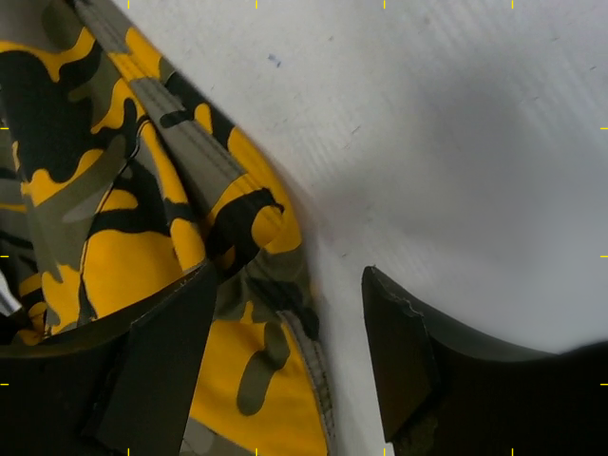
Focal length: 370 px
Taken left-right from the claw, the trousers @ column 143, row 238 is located 8 cm left.
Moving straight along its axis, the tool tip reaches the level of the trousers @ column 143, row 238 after 4 cm.
